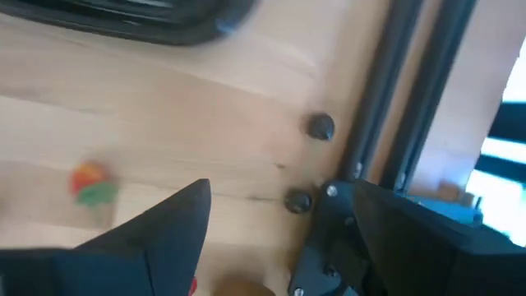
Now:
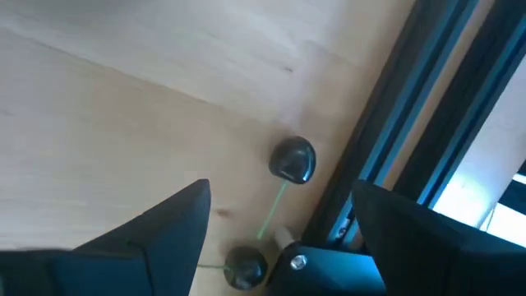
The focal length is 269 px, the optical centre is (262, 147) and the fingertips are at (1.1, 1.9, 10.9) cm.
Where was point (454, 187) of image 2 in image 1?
[438, 145]
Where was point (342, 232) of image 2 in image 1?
[358, 172]
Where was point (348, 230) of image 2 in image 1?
[362, 171]
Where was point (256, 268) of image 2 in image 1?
[305, 199]
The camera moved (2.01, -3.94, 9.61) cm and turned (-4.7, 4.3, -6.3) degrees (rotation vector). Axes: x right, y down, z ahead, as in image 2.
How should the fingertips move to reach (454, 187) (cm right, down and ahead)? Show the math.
Match in image 1: (438, 145)
Lens distortion: small
With the camera's turn undone = (438, 145) rotated by (4.7, -4.3, 6.3) degrees = (411, 141)
Parallax in y = 141 - 187 = -46 px
Pixels from centre = 141 - 147 = -6 px
Depth = (focal length × move down - pixels from centre × move ahead) / parallax = (269 × (-3.94) - (-6) × 9.61) / (-46) = (-1059.86 - (-57.66)) / (-46) = -1002.2 / (-46) = 21.8 cm
Right of the camera ≈ 15.8 cm
Down from the camera ≈ 3.2 cm
Offset = (right, down, depth) - fingertips = (15.8, 3.2, 21.8) - (1.1, 1.9, 10.9) = (14.7, 1.3, 10.9) cm
Would closing now pinch that exact spot? no
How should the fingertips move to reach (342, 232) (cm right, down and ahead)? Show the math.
Match in image 1: (358, 172)
Lens distortion: small
With the camera's turn undone = (358, 172) rotated by (4.7, -4.3, 6.3) degrees = (333, 159)
Parallax in y = 159 - 232 = -73 px
Pixels from centre = 159 - 147 = 12 px
Depth = (focal length × move down - pixels from centre × move ahead) / parallax = (269 × (-3.94) - 12 × 9.61) / (-73) = (-1059.86 - 115.32) / (-73) = -1175.18 / (-73) = 16.1 cm
Right of the camera = (x - centre x) × depth / focal length = (342 - 262) × 16.1 / 269 = 4.8 cm
Down from the camera = (y - centre y) × depth / focal length = (232 - 147) × 16.1 / 269 = 5.1 cm
Offset = (right, down, depth) - fingertips = (4.8, 5.1, 16.1) - (1.1, 1.9, 10.9) = (3.7, 3.2, 5.2) cm
Would closing now pinch that exact spot? no
